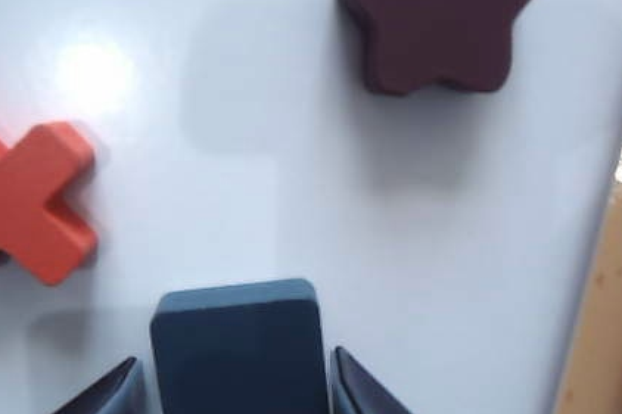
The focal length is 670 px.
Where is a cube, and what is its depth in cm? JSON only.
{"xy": [239, 349], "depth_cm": 11.7}
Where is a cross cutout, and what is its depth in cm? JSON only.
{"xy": [9, 209], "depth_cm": 11.4}
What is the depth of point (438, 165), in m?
0.123
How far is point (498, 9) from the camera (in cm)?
10.6
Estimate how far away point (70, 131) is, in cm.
11.7
